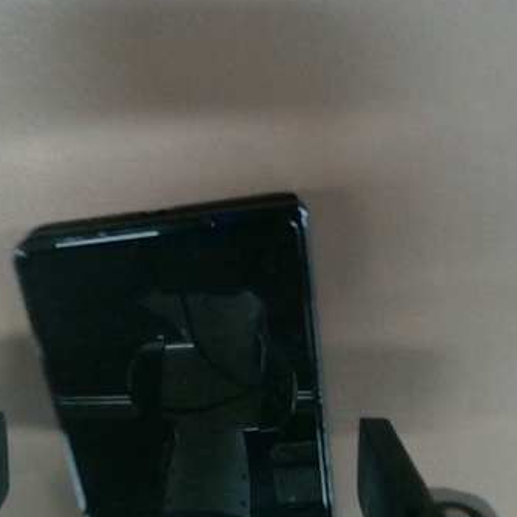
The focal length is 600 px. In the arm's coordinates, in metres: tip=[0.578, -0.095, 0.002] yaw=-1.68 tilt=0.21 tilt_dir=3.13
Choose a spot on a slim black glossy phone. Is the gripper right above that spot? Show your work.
Slim black glossy phone: pixel (178, 397)
Going straight down, the gripper lands at: (188, 431)
Offset right in the image ~ -0.003 m
Offset up in the image ~ 0.014 m
Image right, in the arm's axes = (cos(yaw), sin(yaw)) = (cos(-1.68), sin(-1.68)) = (-0.109, -0.994)
Image up, in the arm's axes = (-sin(yaw), cos(yaw)) = (0.994, -0.109)
Move = offset right * image right + offset up * image up = -0.003 * (-0.109, -0.994) + 0.014 * (0.994, -0.109) = (0.014, 0.001) m
Goal = tip + move = (0.578, -0.095) + (0.014, 0.001) = (0.592, -0.094) m
Distance to move = sqrt(0.014**2 + 0.001**2) = 0.014 m
Lined up (within 0.02 m)? 0.014 < 0.02, so yes
